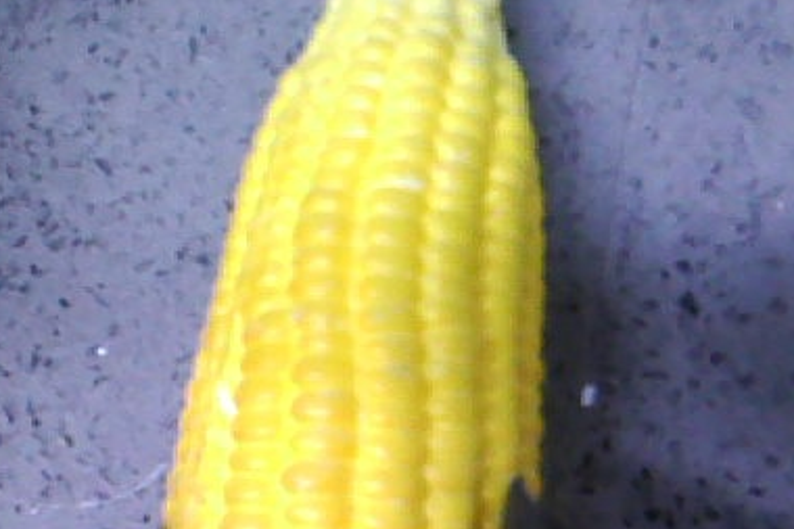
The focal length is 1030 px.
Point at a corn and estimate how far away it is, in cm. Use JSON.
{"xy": [362, 415], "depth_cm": 10.5}
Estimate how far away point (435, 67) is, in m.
0.125
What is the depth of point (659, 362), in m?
0.157
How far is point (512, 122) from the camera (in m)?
0.127
